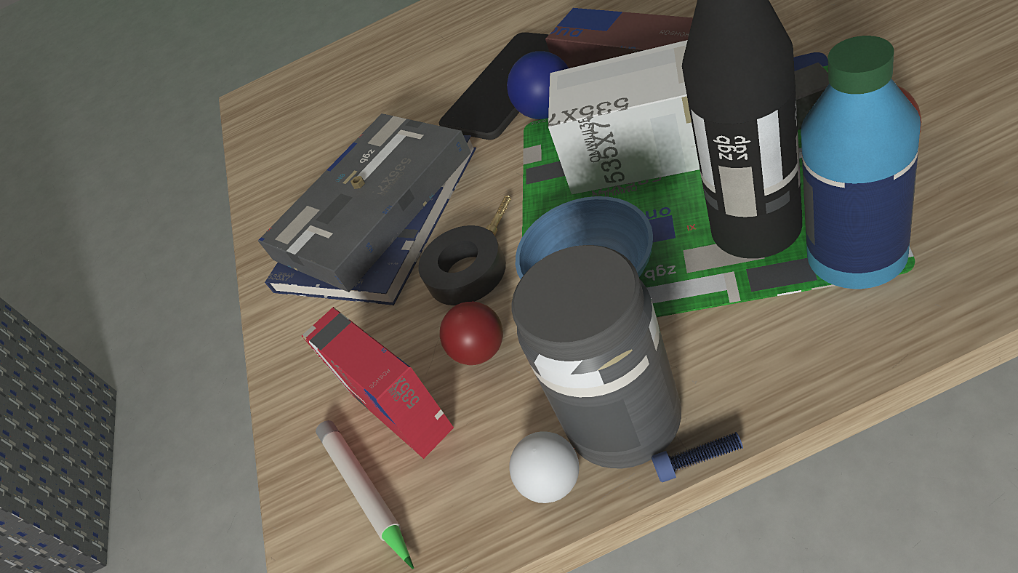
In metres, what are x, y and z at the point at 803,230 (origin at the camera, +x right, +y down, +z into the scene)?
(0.196, -0.038, 0.520)

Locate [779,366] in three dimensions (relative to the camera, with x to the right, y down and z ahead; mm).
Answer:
(161, 47, 463)

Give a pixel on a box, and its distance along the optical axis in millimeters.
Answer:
(622, 119), 555 millimeters

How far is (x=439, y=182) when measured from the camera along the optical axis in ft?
2.117

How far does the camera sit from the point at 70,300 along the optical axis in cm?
229.1

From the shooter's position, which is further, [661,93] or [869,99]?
[661,93]

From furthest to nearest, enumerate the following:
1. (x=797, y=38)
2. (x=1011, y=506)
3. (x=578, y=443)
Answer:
(x=1011, y=506) → (x=797, y=38) → (x=578, y=443)

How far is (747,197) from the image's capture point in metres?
0.477

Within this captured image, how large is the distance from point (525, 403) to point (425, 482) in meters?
0.080

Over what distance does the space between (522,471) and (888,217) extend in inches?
9.71

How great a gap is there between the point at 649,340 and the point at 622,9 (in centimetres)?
48.3

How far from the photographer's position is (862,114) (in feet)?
1.297

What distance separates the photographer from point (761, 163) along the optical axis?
0.456 m

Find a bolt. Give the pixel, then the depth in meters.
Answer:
(699,454), 0.431 meters

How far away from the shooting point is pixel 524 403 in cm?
50.3

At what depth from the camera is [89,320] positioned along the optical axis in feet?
7.216

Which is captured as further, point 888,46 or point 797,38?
point 797,38

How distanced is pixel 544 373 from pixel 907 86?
38.5 cm

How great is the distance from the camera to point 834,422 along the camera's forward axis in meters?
0.433
